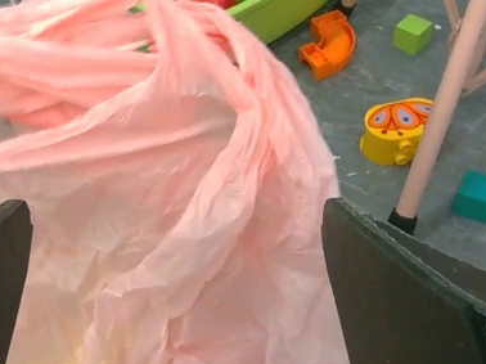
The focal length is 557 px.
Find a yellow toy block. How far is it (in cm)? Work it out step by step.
Pixel: (395, 130)
Edges: (396, 101), (396, 165)
Span in pixels = 165 - 101 = 64 px
Physical span ≈ 5.2 cm
Distance = focal length × physical span / span in pixels = 557 × 5.2 / 64 = 45.3 cm
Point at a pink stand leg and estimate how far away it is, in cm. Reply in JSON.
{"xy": [475, 28], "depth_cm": 32.2}
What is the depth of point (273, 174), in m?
0.194
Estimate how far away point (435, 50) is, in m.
0.527
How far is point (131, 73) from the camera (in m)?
0.211
